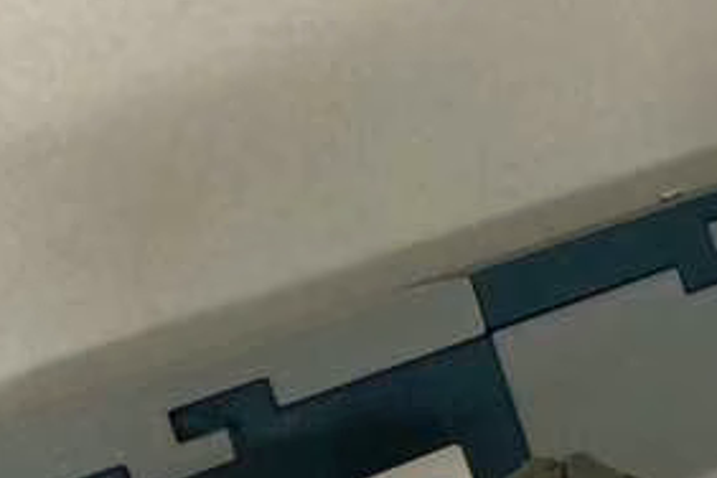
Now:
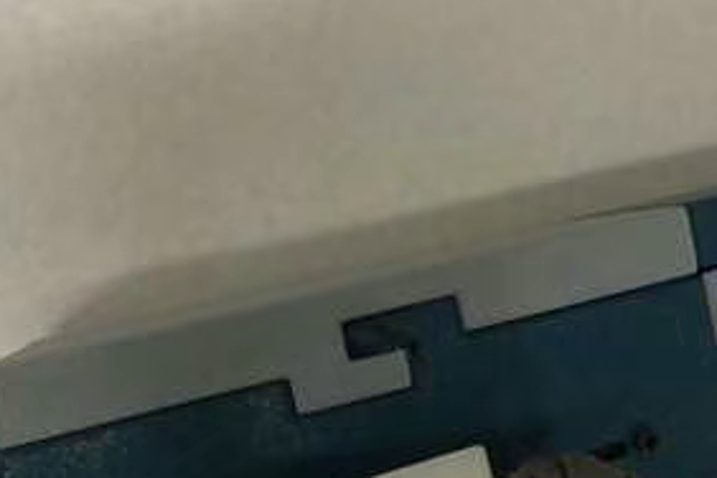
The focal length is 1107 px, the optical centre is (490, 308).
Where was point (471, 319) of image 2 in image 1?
[283, 396]
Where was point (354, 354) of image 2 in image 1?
[182, 437]
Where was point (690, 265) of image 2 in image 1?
[478, 327]
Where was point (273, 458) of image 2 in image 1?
out of view
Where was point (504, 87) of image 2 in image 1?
[356, 165]
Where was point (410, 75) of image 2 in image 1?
[268, 164]
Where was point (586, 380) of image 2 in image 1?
[393, 437]
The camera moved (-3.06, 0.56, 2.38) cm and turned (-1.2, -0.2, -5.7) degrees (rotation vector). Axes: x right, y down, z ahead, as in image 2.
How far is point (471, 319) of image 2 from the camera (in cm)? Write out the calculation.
Match in image 1: (283, 396)
Lens distortion: small
Corrected for the turn = (283, 396) rotated by (1.2, 0.2, 5.7) degrees = (281, 352)
Disparity in x = 281 - 471 = -190 px
Pixels from centre = 281 - 490 = -209 px
Depth = (focal length * move right - pixels from centre * move ahead) / disparity = (1107 * (-3.06) - (-209) * 2.38) / (-190) = (-3387.42 - (-497.42)) / (-190) = -2890 / (-190) = 15.2 cm
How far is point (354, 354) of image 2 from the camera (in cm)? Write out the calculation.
Match in image 1: (182, 437)
Lens distortion: small
Corrected for the turn = (182, 437) rotated by (1.2, 0.2, 5.7) degrees = (177, 383)
Disparity in x = 177 - 354 = -177 px
Pixels from centre = 177 - 490 = -313 px
Depth = (focal length * move right - pixels from centre * move ahead) / disparity = (1107 * (-3.06) - (-313) * 2.38) / (-177) = (-3387.42 - (-744.94)) / (-177) = -2642.48 / (-177) = 14.9 cm
